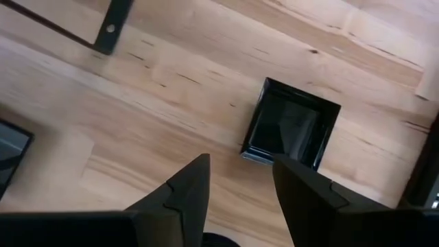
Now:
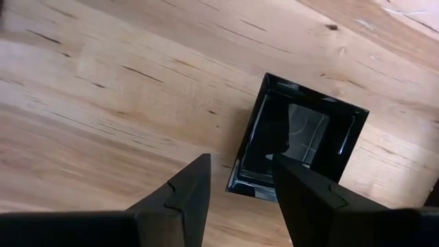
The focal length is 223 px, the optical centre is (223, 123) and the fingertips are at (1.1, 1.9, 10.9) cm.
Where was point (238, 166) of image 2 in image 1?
[247, 144]
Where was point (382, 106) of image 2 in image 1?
[357, 106]
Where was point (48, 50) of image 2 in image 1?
[136, 64]
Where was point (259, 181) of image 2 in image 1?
[263, 155]
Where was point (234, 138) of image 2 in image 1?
[244, 124]
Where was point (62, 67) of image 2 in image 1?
[143, 74]
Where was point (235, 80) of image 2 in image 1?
[248, 85]
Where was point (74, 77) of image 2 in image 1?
[149, 80]
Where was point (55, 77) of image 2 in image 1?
[138, 80]
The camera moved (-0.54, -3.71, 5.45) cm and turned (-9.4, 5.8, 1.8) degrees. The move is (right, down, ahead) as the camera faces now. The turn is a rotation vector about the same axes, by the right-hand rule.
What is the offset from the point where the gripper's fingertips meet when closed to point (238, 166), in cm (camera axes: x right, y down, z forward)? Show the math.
Match in image 1: (247, 144)
Lens distortion: small
With the camera's turn undone = (247, 144) rotated by (9.4, -5.8, -1.8) degrees = (224, 107)
Shift in y = 107 - 166 = -59 px
Pixels from centre = 107 - 123 = -16 px
Depth = (focal length * move down - pixels from centre * move ahead) / shift = (223 * (-3.71) - (-16) * 5.45) / (-59) = (-827.33 - (-87.2)) / (-59) = -740.13 / (-59) = 12.5 cm
Right of the camera = (x - centre x) * depth / focal length = (238 - 223) * 12.5 / 223 = 0.8 cm
Down from the camera = (y - centre y) * depth / focal length = (166 - 123) * 12.5 / 223 = 2.4 cm
From the fingertips = (right, down, depth) - fingertips = (0.8, 2.4, 12.5) - (1.1, 1.9, 10.9) = (-0.3, 0.5, 1.6) cm
Is that point where the fingertips would close? maybe
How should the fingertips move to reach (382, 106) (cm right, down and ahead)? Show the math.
Match in image 1: (357, 106)
Lens distortion: small
With the camera's turn undone = (357, 106) rotated by (9.4, -5.8, -1.8) degrees = (330, 67)
Shift in x = 330 - 382 = -52 px
Pixels from centre = 330 - 223 = 107 px
Depth = (focal length * move right - pixels from centre * move ahead) / shift = (223 * (-0.54) - 107 * 5.45) / (-52) = (-120.42 - 583.15) / (-52) = -703.57 / (-52) = 13.5 cm
Right of the camera ~ 9.8 cm
Down from the camera ~ -1.1 cm
From the fingertips = (right, down, depth) - fingertips = (9.8, -1.1, 13.5) - (1.1, 1.9, 10.9) = (8.7, -3.0, 2.6) cm
Is that point where the fingertips would close? no
